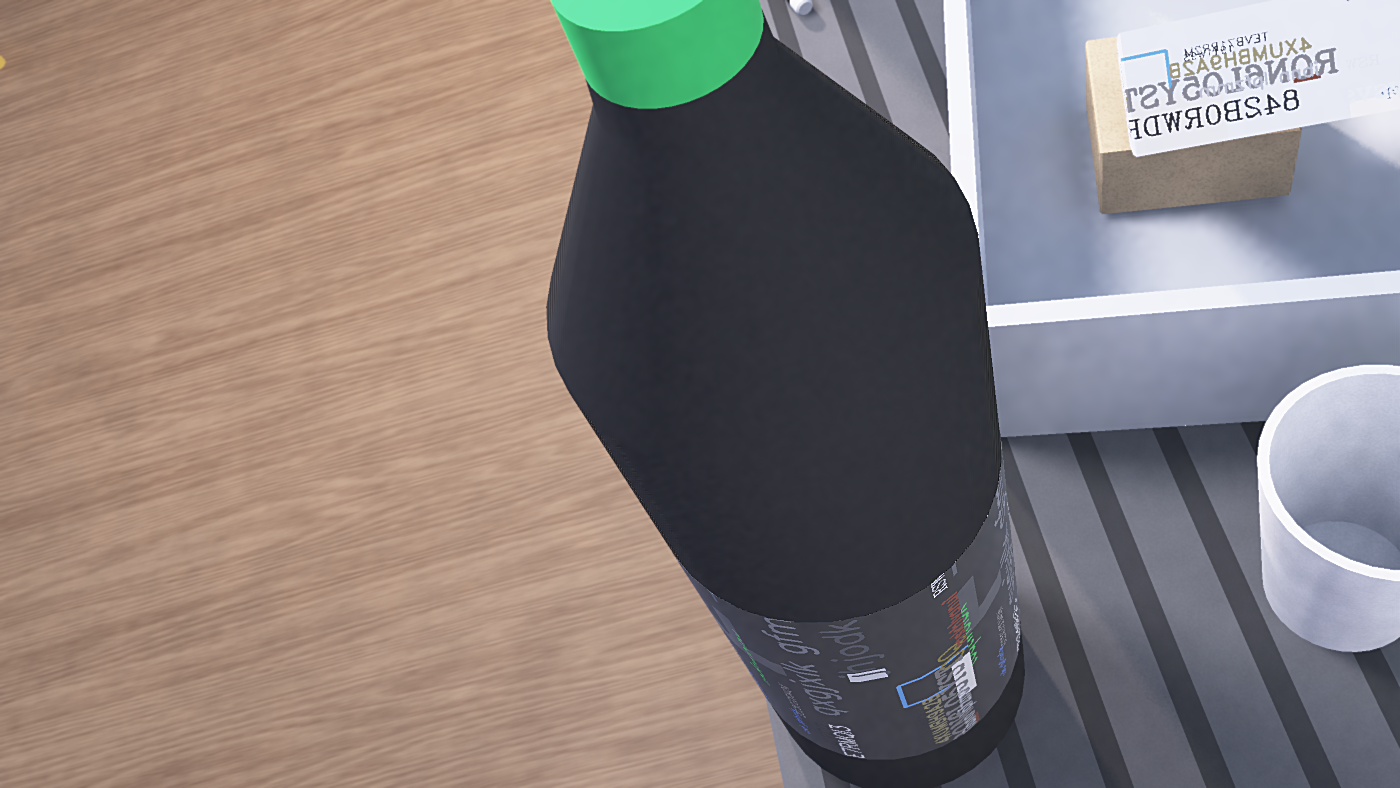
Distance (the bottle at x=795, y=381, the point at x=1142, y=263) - 32 centimeters
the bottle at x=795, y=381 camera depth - 22 centimeters
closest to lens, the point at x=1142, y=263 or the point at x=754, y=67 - the point at x=754, y=67
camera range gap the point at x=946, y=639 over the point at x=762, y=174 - 12 centimeters
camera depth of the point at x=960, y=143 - 46 centimeters
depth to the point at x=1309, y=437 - 39 centimeters
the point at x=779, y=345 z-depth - 22 centimeters
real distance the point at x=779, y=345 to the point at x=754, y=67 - 5 centimeters
